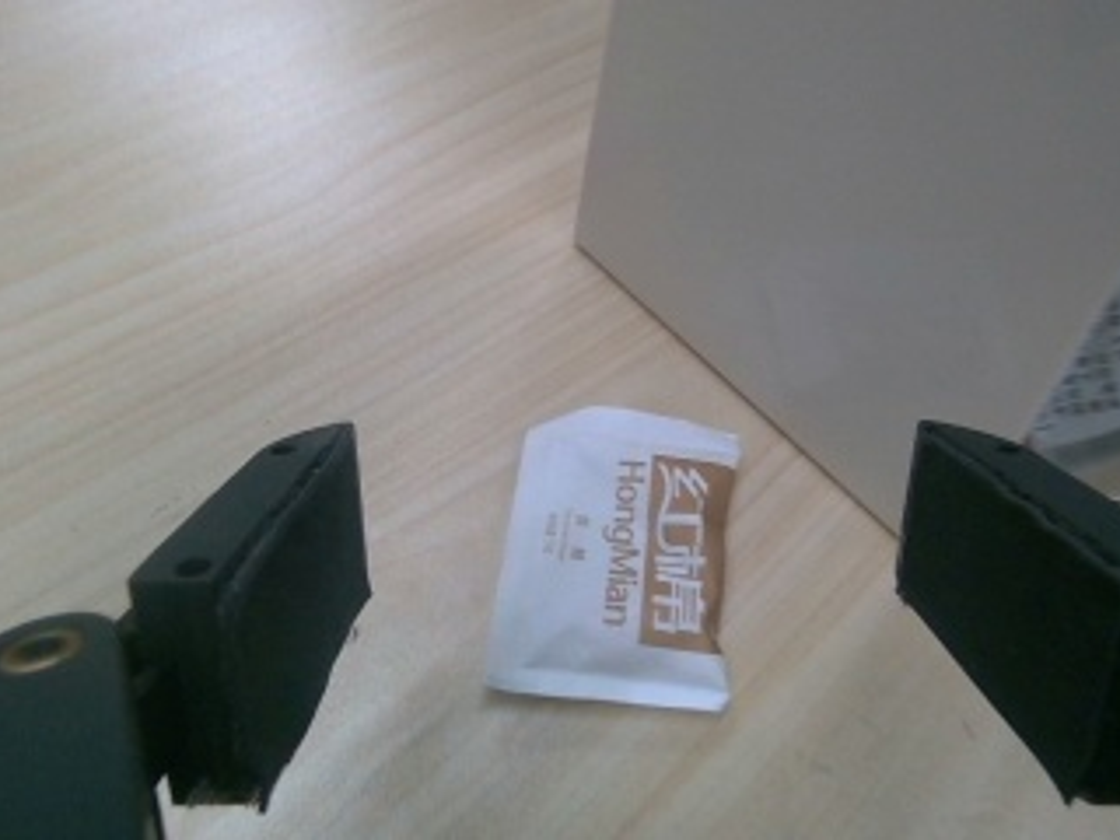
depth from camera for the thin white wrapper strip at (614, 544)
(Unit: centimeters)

Roughly 16.3 cm from the viewpoint.

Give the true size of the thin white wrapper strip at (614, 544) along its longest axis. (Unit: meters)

That's around 0.065 m.

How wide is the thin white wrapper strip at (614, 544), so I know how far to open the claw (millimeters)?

Roughly 45 mm.

